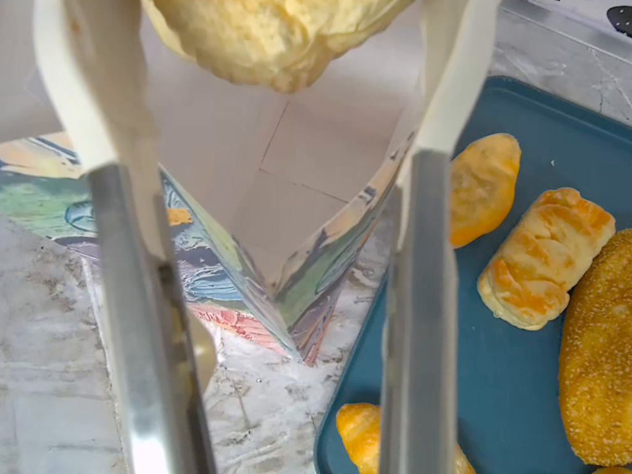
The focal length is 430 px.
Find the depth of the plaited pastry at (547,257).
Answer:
32 centimeters
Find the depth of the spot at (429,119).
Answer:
7 centimeters
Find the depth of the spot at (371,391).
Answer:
34 centimeters
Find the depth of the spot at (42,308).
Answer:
36 centimeters
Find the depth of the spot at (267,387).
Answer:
34 centimeters
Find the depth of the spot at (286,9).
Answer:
8 centimeters
